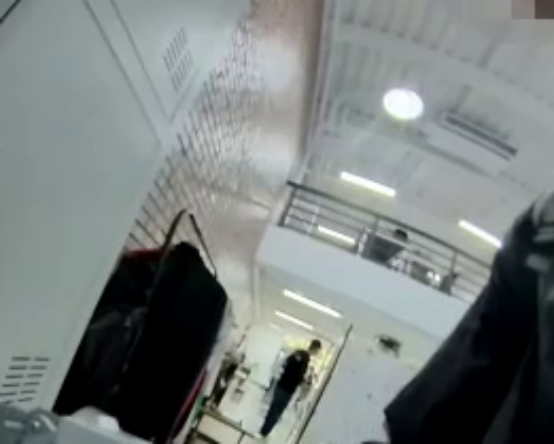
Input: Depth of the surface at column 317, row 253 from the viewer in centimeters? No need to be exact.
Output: 539 cm.
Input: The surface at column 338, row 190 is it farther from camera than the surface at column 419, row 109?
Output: Yep.
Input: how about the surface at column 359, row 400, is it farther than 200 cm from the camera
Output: Yep.
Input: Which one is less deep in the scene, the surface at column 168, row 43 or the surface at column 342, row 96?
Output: The surface at column 168, row 43.
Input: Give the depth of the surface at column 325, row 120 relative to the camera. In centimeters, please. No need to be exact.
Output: 580 cm.
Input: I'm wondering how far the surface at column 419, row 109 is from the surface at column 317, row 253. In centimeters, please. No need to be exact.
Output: 269 cm.
